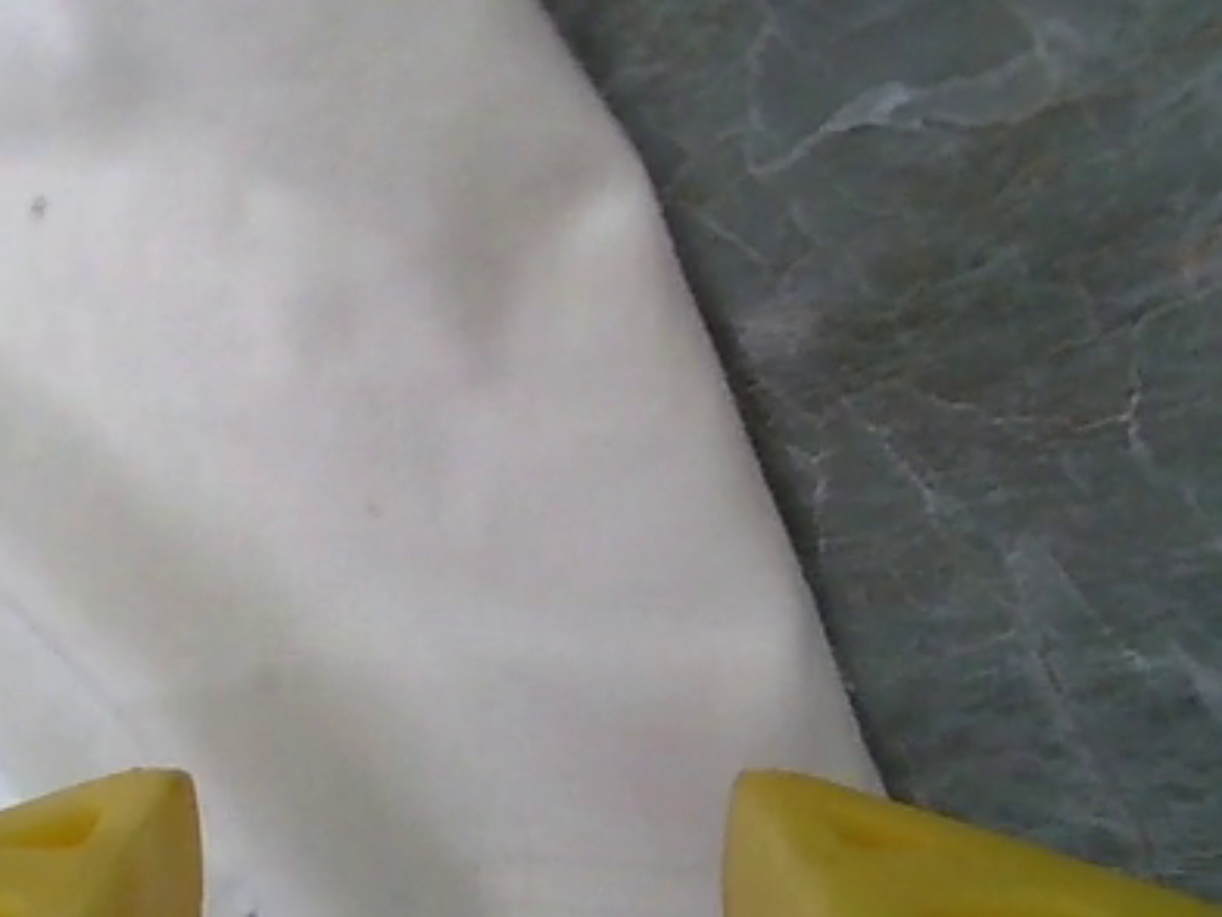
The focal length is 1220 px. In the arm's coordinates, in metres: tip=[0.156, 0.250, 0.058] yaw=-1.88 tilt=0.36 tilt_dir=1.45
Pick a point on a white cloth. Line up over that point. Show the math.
White cloth: at (70, 300)
Going straight down, the gripper lands at: (613, 500)
Gap right in the picture ≈ -0.065 m
Gap up in the picture ≈ 0.014 m
Picture right, in the arm's axes = (cos(yaw), sin(yaw)) = (cos(-1.88), sin(-1.88)) = (-0.304, -0.953)
Picture up, in the arm's axes = (-sin(yaw), cos(yaw)) = (0.953, -0.304)
Move = gap right × picture right + gap up × picture up = -0.065 × (-0.304, -0.953) + 0.014 × (0.953, -0.304) = (0.033, 0.058) m
Goal = tip + move = (0.156, 0.250) + (0.033, 0.058) = (0.189, 0.308) m
Length of the move = √(0.033² + 0.058²) = 0.067 m
Lined up already (within 0.02 m)? 0.067 ≥ 0.02, so no
